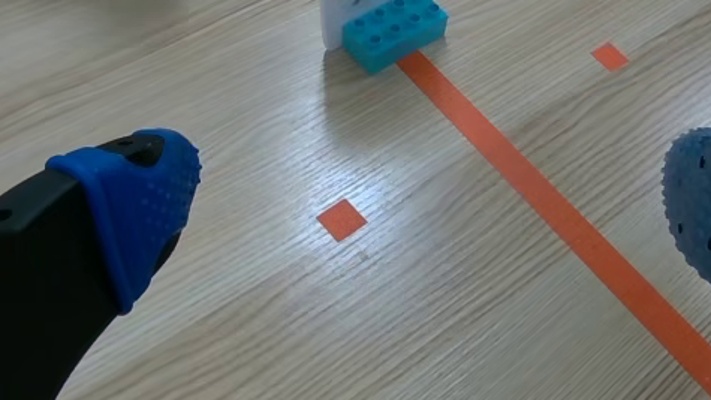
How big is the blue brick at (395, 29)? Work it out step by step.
Physical size: about 6.6 cm
Edge pixels: (350, 53), (439, 7)
Apparent size = sqrt((439 - 350)^2 + (53 - 7)^2) = 100 px
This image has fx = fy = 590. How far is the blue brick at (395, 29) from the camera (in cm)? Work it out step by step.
Depth = focal length * physical size / apparent size = 590 * 6.6 / 100 = 38.9 cm
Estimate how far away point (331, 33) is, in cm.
37.0
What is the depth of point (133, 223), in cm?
9.2
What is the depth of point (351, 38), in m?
0.370
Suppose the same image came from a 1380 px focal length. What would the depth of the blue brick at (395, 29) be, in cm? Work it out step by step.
Depth = focal length * physical size / apparent size = 1380 * 6.6 / 100 = 91.1 cm
